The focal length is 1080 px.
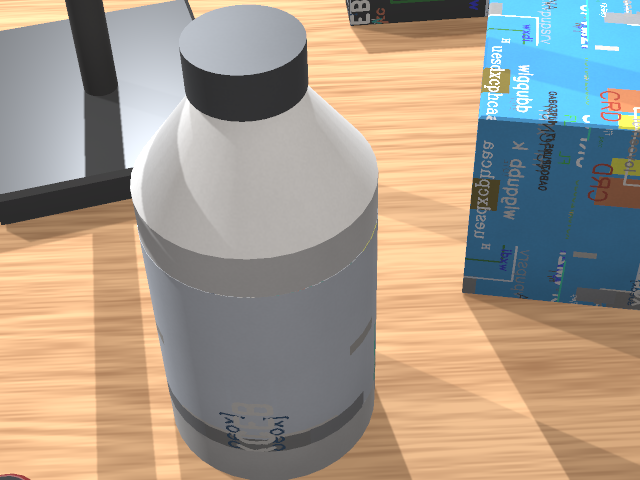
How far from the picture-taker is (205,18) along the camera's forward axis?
10.19 inches

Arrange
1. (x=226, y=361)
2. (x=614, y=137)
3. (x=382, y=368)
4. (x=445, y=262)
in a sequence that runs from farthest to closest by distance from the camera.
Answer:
(x=445, y=262) > (x=382, y=368) > (x=614, y=137) > (x=226, y=361)

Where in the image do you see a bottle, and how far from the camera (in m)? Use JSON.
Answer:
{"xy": [260, 252], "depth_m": 0.257}

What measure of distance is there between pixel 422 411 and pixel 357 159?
0.102 metres

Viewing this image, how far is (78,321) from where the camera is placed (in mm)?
370

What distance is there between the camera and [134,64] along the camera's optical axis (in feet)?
1.494

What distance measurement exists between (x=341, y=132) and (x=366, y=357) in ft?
0.240

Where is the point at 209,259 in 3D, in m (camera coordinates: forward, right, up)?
(0.259, -0.027, -0.005)

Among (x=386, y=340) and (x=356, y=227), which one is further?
(x=386, y=340)

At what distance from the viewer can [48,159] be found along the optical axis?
0.411m

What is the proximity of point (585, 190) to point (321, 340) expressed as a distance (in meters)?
0.105

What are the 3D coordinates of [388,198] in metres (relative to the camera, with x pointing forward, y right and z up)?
(0.412, 0.026, 0.016)

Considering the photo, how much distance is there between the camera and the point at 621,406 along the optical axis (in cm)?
33.8

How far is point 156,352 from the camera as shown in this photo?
35.9 cm

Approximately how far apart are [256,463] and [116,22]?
0.794ft

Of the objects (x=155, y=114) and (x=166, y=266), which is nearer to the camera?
(x=166, y=266)

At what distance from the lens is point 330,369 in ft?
0.967

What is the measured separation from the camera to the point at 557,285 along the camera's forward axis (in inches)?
14.34
